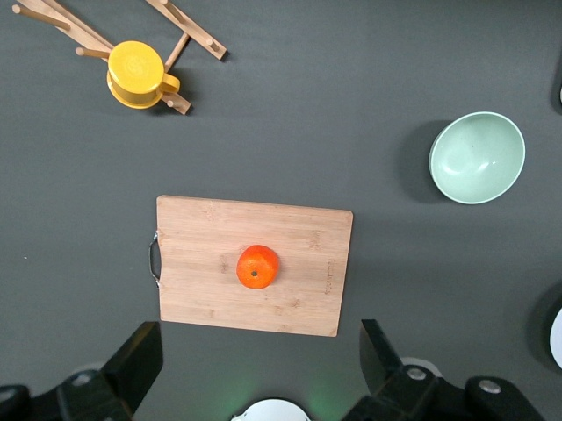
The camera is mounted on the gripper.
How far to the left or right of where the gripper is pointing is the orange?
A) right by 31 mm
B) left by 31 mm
B) left by 31 mm
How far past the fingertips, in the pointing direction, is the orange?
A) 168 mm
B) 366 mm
B) 366 mm
